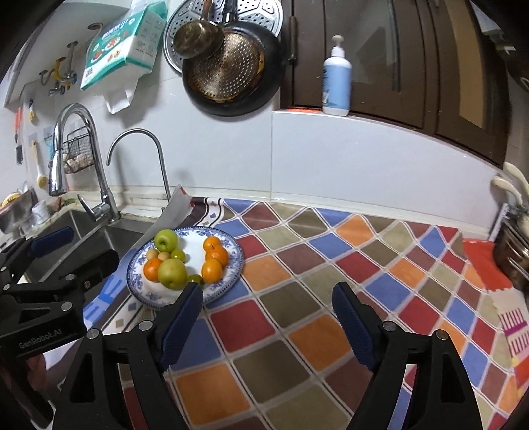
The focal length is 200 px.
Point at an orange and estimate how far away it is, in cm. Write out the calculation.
Pixel: (212, 269)
Endpoints: (212, 258), (212, 283)
Size in pixels = 283 - 258 = 25 px
Physical size ~ 3.9 cm
Depth = focal length * physical size / size in pixels = 200 * 3.9 / 25 = 31.2 cm
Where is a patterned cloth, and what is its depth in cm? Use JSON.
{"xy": [267, 357], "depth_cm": 21.2}
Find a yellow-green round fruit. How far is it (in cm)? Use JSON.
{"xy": [171, 271], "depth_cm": 27.6}
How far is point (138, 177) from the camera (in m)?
0.535
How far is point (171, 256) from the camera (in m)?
0.336
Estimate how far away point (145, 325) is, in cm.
6.8
